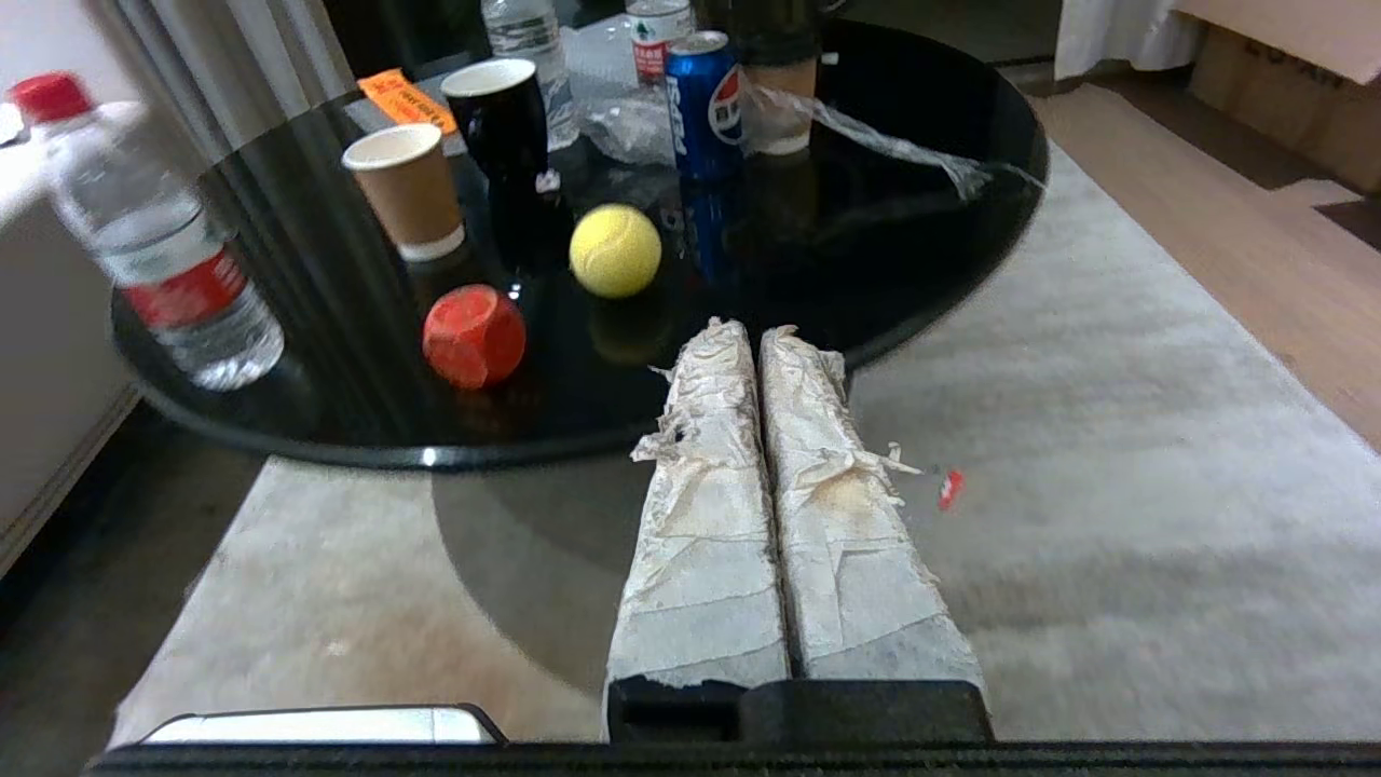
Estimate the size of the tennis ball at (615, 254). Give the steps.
Real size ≈ 6.8 cm
Opposite edges: (615, 204), (615, 298)
Apparent size = 298 − 204 = 94 px
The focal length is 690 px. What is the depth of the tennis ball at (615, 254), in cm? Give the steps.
Distance from the camera = focal length × real size / apparent size = 690 × 6.8 / 94 = 49.9 cm
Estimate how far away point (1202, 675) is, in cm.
68.5
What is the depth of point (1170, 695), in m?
0.675
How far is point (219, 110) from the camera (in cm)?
153.1
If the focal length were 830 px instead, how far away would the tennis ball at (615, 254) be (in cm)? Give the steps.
Distance from the camera = focal length × real size / apparent size = 830 × 6.8 / 94 = 60.0 cm
